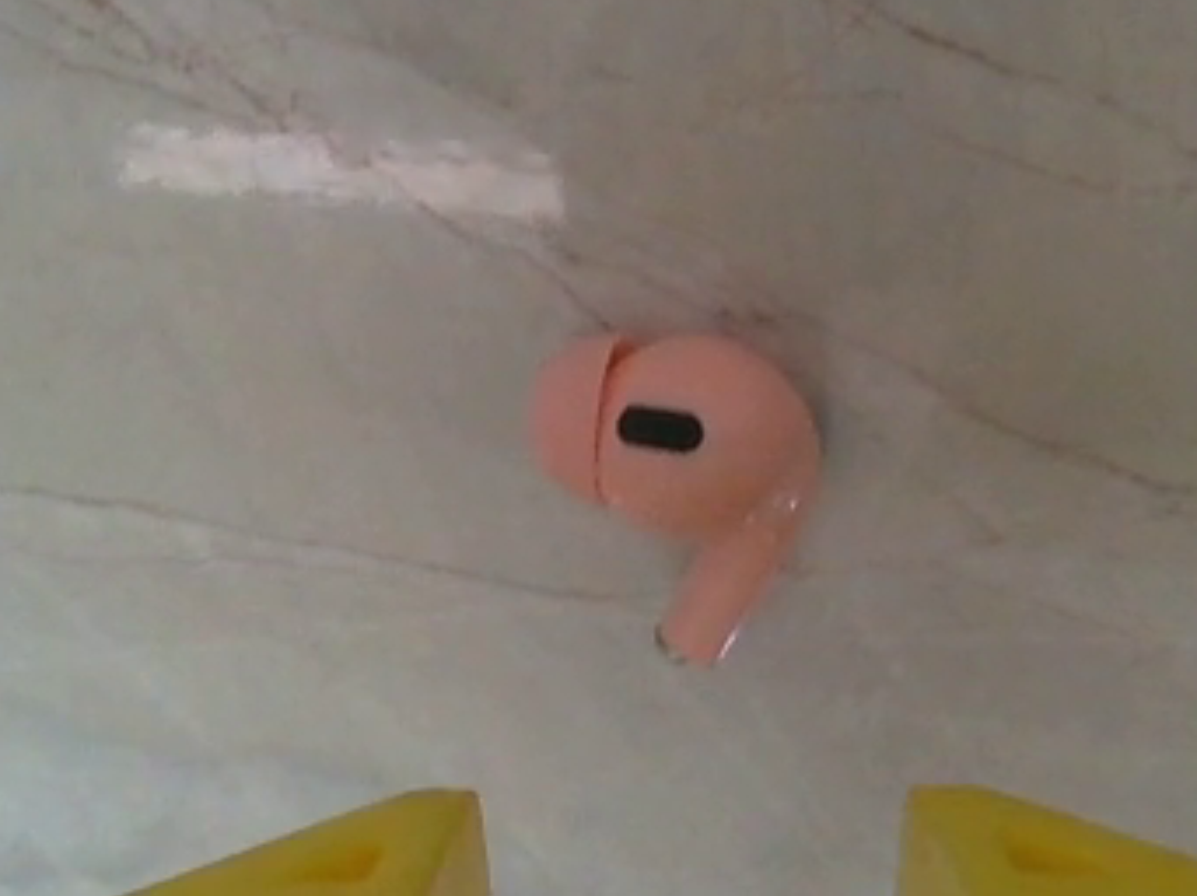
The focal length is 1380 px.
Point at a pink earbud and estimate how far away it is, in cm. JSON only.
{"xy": [677, 432], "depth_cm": 10.6}
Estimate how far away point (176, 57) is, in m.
0.102
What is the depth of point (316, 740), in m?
0.139
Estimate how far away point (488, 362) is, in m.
0.111
